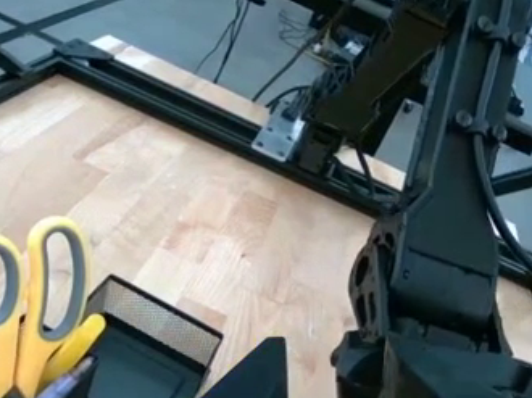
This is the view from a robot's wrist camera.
The yellow-handled scissors seen at column 13, row 290 sits on which side of the fingers, left or right?
For the yellow-handled scissors seen at column 13, row 290, it's left.
With 20 cm more along my pointing direction, would I still be short of the yellow-handled scissors seen at column 13, row 290? (yes/no)
no
